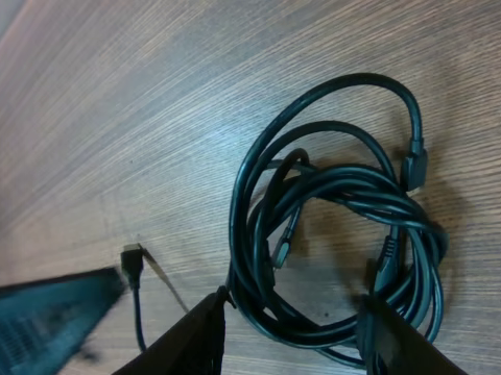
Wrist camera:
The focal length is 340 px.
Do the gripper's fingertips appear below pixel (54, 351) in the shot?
No.
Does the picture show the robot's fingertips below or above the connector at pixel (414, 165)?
Below.
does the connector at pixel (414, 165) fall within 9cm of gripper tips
No.
